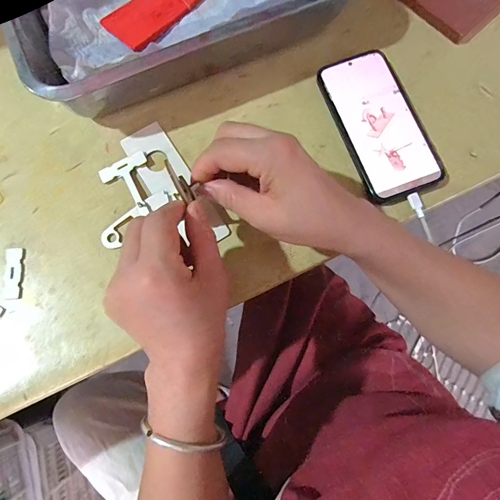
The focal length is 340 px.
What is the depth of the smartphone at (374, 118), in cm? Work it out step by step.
Opposite edges: (349, 58), (412, 195)
True span parallel to the image plane: about 15.7 cm
Span in pixels = sqrt((412 - 349)^2 + (195 - 58)^2) = 151 px
Depth = focal length * true span / span in pixels = 340 * 15.7 / 151 = 35.4 cm
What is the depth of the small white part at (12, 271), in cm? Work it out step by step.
Opposite edges: (15, 247), (12, 300)
True span parallel to the image plane: about 5.0 cm
Span in pixels = sqrt((15 - 12)^2 + (300 - 247)^2) = 53 px
Depth = focal length * true span / span in pixels = 340 * 5.0 / 53 = 32.1 cm
